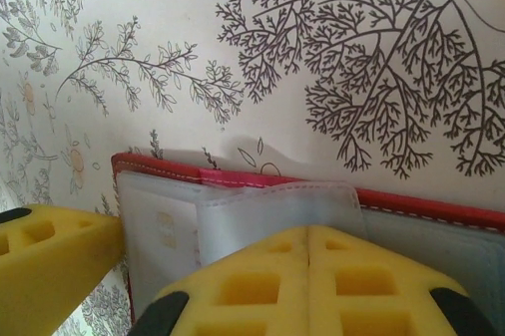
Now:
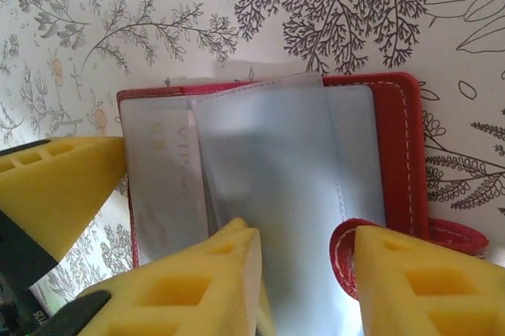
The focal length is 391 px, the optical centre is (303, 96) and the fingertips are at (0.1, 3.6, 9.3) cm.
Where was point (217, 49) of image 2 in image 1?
[215, 105]
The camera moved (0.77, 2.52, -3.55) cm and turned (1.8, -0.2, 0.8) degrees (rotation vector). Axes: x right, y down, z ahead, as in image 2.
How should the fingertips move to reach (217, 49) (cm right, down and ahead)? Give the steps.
Same point in image 1: (215, 105)
Lens distortion: small
Corrected for the turn = (215, 105) rotated by (-1.8, 0.2, -0.8) degrees = (217, 119)
Parallax in y = 119 - 49 = 70 px
Pixels from centre = 119 - 96 = 23 px
Depth = (focal length * move down - pixels from centre * move ahead) / parallax = (391 * 2.52 - 23 * (-3.55)) / 70 = (985.32 - (-81.65)) / 70 = 1066.97 / 70 = 15.2 cm
Right of the camera = (x - centre x) * depth / focal length = (217 - 303) * 15.2 / 391 = -3.3 cm
Down from the camera = (y - centre y) * depth / focal length = (49 - 96) * 15.2 / 391 = -1.8 cm
Offset = (right, down, depth) - fingertips = (-3.3, -1.8, 15.2) - (0.1, 3.6, 9.3) = (-3.4, -5.4, 5.9) cm
Would closing now pinch that exact spot? no
